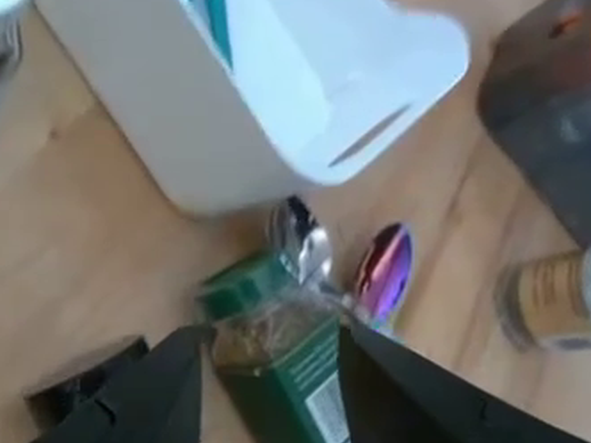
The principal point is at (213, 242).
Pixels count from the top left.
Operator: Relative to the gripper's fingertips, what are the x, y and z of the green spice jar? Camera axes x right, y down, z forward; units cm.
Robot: 1.4, 1.2, 11.0
